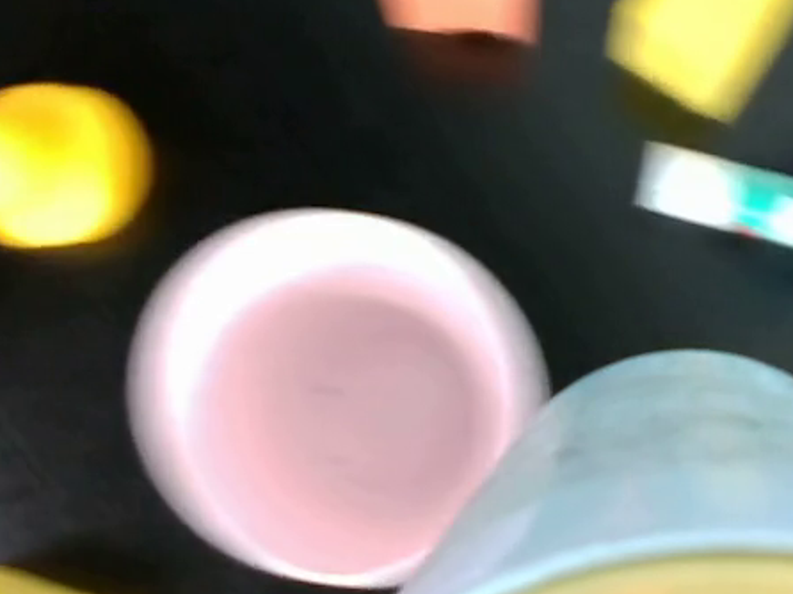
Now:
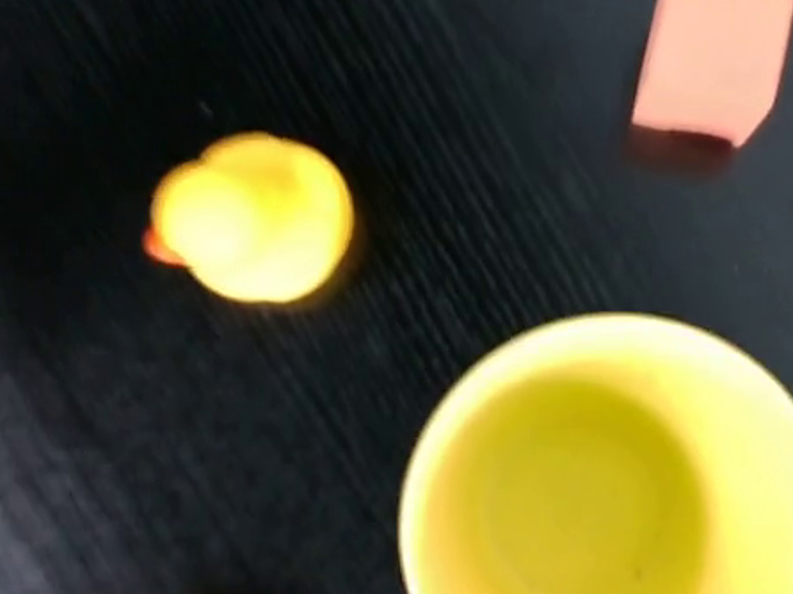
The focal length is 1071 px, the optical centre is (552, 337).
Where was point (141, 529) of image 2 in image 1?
out of view
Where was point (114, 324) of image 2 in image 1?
out of view
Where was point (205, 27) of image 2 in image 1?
out of view
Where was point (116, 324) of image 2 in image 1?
out of view
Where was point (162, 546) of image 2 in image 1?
out of view
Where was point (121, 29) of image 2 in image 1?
out of view
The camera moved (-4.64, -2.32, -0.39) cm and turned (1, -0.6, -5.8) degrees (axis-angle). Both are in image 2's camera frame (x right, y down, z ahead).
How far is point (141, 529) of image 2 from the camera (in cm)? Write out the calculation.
Same point in image 1: out of view, so can't triangulate
Depth ~ 31.5 cm
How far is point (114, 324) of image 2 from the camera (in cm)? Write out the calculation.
Same point in image 1: out of view, so can't triangulate
Depth ~ 32.0 cm
